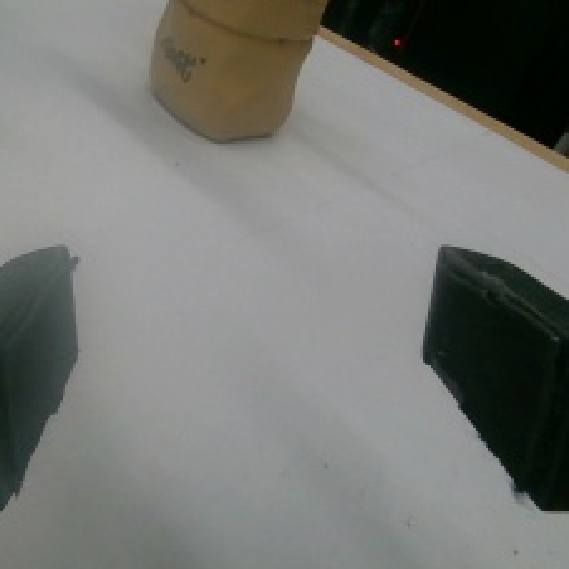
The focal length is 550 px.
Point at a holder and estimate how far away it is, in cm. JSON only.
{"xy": [230, 51], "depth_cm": 26.0}
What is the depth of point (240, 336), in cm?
19.0
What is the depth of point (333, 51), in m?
0.46
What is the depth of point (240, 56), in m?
0.26
